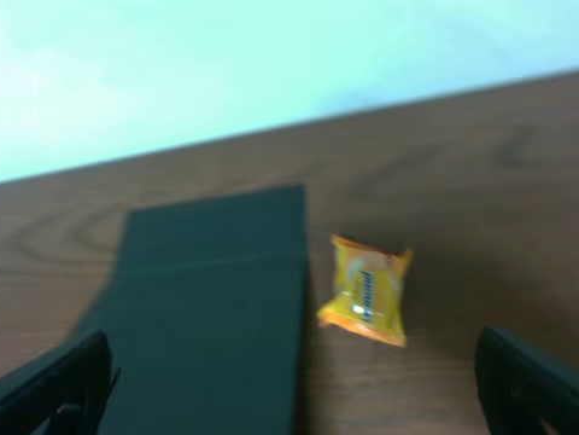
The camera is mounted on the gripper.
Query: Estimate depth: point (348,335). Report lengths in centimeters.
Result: about 30.4 centimeters
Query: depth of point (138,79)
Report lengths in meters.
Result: about 0.418 meters
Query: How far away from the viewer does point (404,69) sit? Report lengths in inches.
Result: about 15.6 inches
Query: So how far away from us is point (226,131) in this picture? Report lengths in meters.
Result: about 0.465 meters
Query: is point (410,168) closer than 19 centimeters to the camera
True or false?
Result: false
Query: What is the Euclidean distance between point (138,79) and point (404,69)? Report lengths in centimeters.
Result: about 28.1 centimeters
